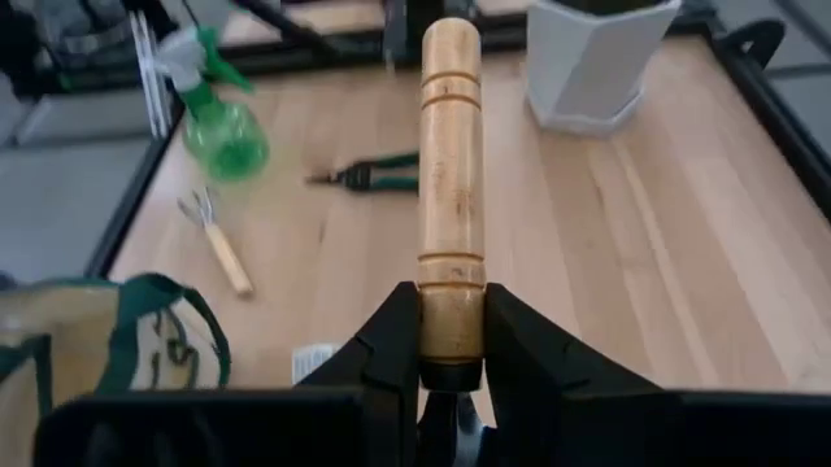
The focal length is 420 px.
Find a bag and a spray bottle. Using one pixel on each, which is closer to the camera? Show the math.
Bag: at (91, 357), depth: about 27.7 cm
Spray bottle: at (226, 142), depth: about 47.7 cm
Depths: 27.7 < 47.7
Closer to the camera: bag
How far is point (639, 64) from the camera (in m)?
0.40
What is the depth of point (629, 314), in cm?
35.4
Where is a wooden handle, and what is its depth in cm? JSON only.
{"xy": [229, 261], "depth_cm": 42.8}
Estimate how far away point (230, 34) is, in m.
0.69
